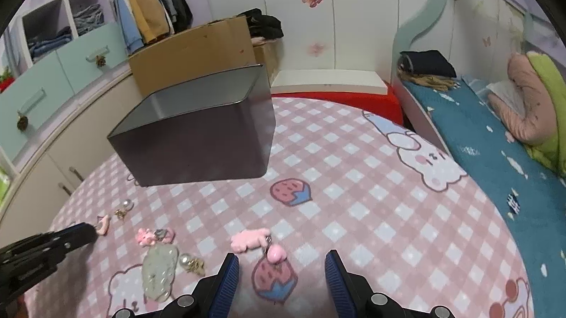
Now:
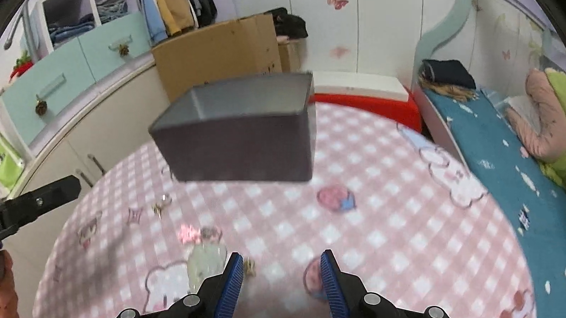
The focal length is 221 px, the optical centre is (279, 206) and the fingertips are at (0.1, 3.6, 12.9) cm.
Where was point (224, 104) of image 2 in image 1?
[181, 103]
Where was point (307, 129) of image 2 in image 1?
[256, 121]
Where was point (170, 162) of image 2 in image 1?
[130, 167]
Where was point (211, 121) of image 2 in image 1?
[164, 120]
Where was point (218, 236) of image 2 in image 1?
[171, 237]
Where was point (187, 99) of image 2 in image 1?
[148, 102]
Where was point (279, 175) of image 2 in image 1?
[234, 172]
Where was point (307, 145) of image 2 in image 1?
[255, 137]
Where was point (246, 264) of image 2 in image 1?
[194, 264]
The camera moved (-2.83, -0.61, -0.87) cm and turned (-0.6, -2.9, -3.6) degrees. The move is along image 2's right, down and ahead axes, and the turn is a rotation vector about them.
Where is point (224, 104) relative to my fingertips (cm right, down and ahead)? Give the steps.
Match in image 1: (181, 103)
Lens distortion: too large to triangulate
Estimated depth ≈ 23.3 cm
Right of the camera ≈ -6.5 cm
Down from the camera ≈ -11.9 cm
From the fingertips = (right, down, depth) - fingertips = (-6.5, -11.9, 23.3) - (0.1, 3.6, 12.9) = (-6.6, -15.5, 10.4) cm
Would closing now pinch that exact spot? no
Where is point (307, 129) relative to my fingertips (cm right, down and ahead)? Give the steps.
Match in image 1: (256, 121)
Lens distortion: too large to triangulate
Estimated depth ≈ 15.2 cm
Right of the camera ≈ 2.0 cm
Down from the camera ≈ -5.5 cm
From the fingertips = (right, down, depth) - fingertips = (2.0, -5.5, 15.2) - (0.1, 3.6, 12.9) = (1.9, -9.1, 2.3) cm
Would closing now pinch that exact spot? no
